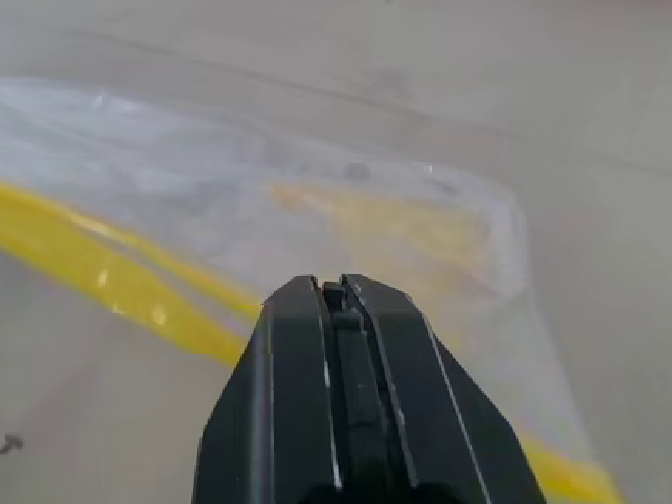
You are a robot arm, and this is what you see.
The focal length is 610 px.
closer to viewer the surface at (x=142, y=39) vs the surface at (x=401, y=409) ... surface at (x=401, y=409)
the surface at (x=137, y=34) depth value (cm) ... 34.6
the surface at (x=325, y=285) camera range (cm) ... 8.9
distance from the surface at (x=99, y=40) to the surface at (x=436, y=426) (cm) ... 34.8
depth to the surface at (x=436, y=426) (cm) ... 6.3
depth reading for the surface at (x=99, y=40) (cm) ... 34.3
